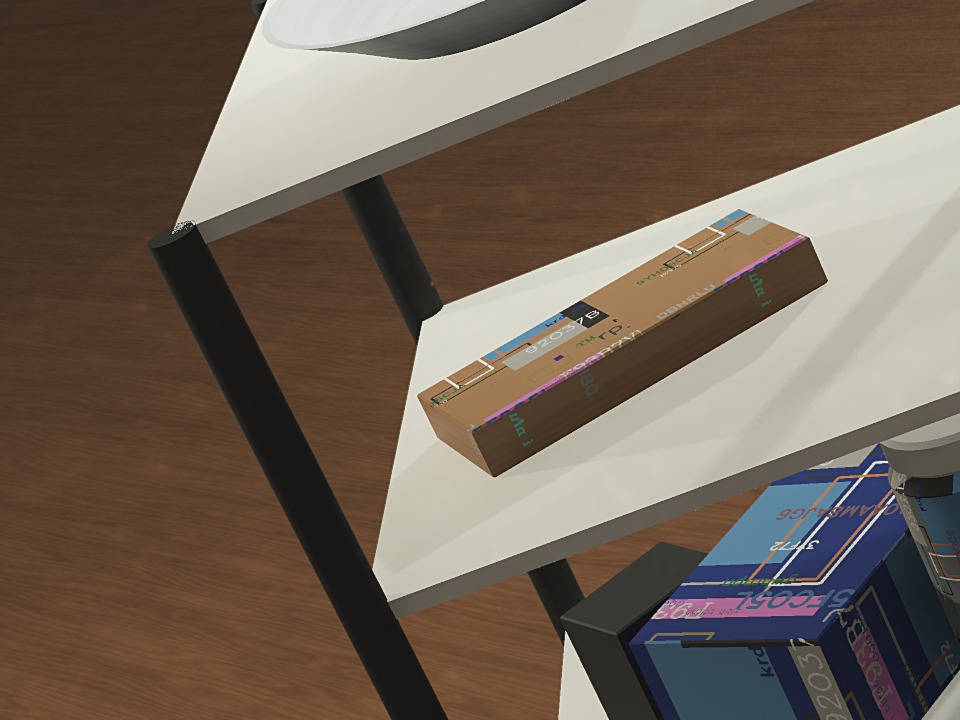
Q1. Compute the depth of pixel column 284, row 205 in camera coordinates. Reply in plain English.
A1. The z-distance from the camera to pixel column 284, row 205 is 1.06 meters.

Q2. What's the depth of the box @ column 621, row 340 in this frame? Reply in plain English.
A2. Measured from the camera, the box @ column 621, row 340 is 1.18 meters away.

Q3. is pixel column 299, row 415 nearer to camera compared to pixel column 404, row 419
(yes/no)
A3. no

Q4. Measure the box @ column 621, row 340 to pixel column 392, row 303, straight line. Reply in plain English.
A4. The vector from the box @ column 621, row 340 to pixel column 392, row 303 has a length of 1.66 meters.

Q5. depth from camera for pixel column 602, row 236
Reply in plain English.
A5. Pixel column 602, row 236 has a depth from the camera of 2.76 meters.

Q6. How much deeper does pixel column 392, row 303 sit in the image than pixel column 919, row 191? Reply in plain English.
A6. Taking pixel column 919, row 191 as the reference, pixel column 392, row 303 is farther away by 1.59 meters.

